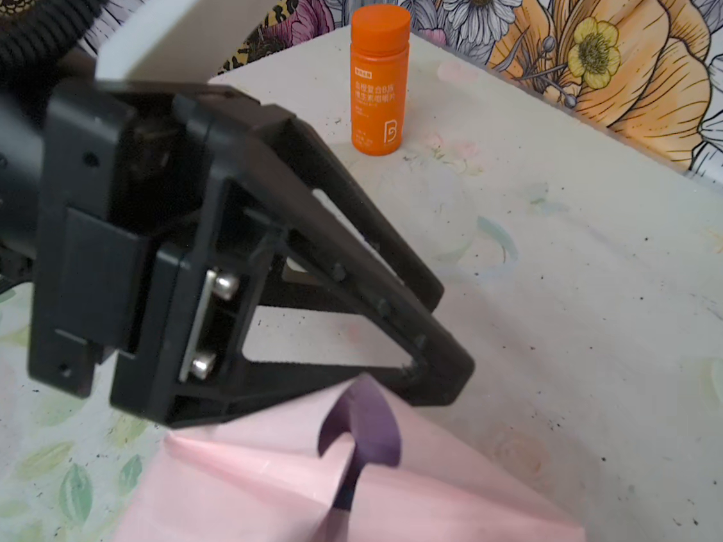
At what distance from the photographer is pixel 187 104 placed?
103 millimetres

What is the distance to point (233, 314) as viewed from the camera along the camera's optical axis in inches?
3.86

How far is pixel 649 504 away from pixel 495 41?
0.53 metres

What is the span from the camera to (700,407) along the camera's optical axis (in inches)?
11.15

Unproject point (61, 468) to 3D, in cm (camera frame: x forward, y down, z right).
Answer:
(24.8, 11.7, -19.0)

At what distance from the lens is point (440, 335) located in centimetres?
10.8

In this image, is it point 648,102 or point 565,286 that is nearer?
point 565,286

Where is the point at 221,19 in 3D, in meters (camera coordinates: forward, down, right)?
(0.108, -0.055, -0.034)

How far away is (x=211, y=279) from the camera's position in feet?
0.28

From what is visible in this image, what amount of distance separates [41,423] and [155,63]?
0.900ft

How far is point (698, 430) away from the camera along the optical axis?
10.74 inches

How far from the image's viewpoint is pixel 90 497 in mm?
238

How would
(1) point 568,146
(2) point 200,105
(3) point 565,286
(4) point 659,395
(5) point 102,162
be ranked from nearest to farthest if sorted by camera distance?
(5) point 102,162, (2) point 200,105, (4) point 659,395, (3) point 565,286, (1) point 568,146

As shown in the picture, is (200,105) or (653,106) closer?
(200,105)

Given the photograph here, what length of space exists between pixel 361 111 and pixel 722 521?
390 millimetres

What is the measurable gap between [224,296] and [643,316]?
0.34m

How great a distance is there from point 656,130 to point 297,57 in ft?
1.38

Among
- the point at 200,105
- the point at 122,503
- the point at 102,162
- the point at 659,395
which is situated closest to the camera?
the point at 102,162

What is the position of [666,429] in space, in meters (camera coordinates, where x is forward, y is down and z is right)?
(0.272, 0.095, 0.191)

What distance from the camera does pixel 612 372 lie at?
29.8cm

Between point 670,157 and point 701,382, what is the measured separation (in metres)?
0.27

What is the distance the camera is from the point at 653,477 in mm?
253

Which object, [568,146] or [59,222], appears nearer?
[59,222]
